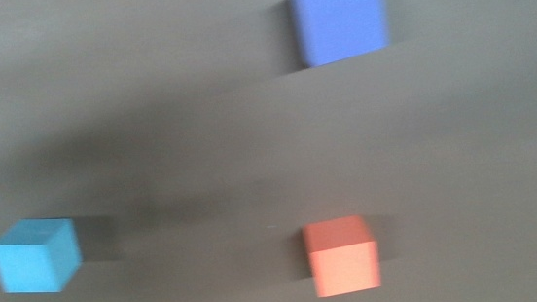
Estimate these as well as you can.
Operator: The orange block at x=340, y=245: how wide, in cm? Tell me briefly.
Robot: Looks like 6.8 cm.
Operator: What's the camera's distance to the orange block at x=340, y=245, in cm? Tell me briefly.
Robot: Depth: 38.8 cm.
Operator: how far away is the orange block at x=340, y=245 from the blue block at x=36, y=255
Report lengths in cm. Tell me briefly.
Robot: I get 31.5 cm.
